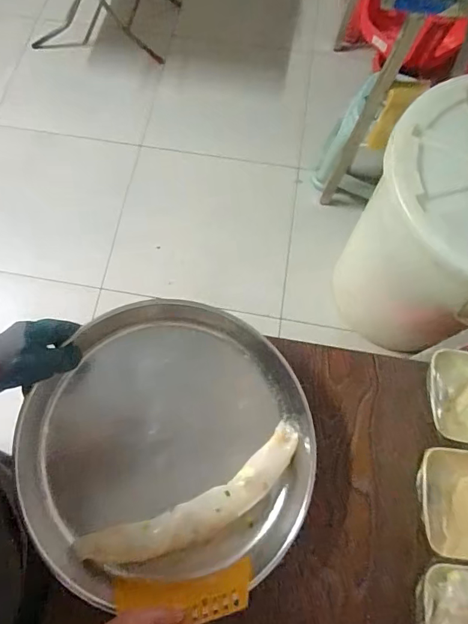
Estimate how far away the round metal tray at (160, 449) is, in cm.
51.6
